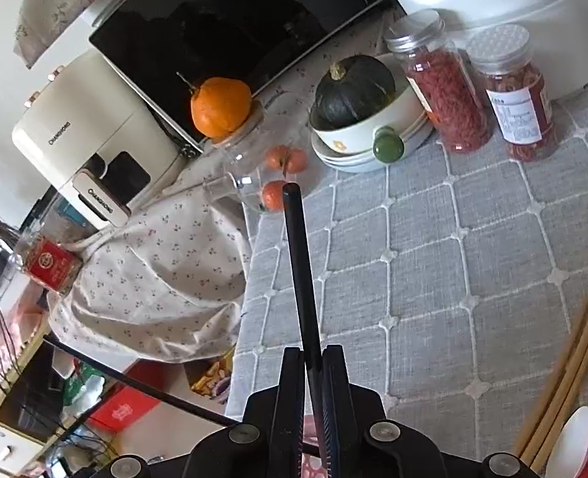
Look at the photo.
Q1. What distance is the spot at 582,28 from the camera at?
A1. About 9.8 in

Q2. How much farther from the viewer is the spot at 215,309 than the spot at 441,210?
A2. About 14.5 in

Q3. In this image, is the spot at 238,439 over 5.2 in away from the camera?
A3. No

